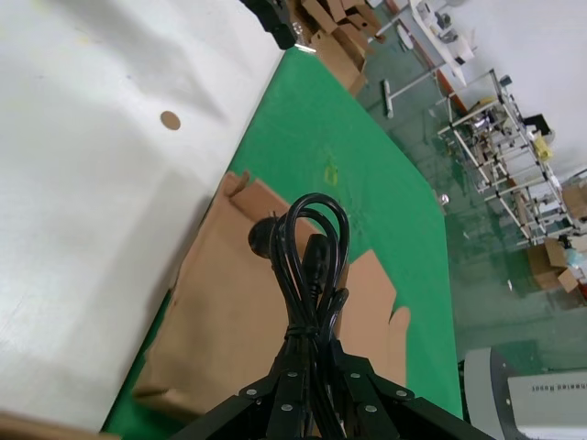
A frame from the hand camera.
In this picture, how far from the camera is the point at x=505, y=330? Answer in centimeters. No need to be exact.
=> The point at x=505, y=330 has a depth from the camera of 332 centimeters.
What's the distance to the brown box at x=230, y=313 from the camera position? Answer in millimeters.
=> The brown box at x=230, y=313 has a depth from the camera of 391 millimeters.
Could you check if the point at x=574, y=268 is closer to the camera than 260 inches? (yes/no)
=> Yes.
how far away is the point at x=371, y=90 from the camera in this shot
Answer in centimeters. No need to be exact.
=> The point at x=371, y=90 sits 319 centimeters from the camera.
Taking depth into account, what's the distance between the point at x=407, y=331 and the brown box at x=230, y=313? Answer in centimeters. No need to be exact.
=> Measured in 3D, the distance from the point at x=407, y=331 to the brown box at x=230, y=313 is 37 centimeters.
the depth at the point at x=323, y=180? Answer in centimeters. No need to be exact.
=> The point at x=323, y=180 has a depth from the camera of 62 centimeters.
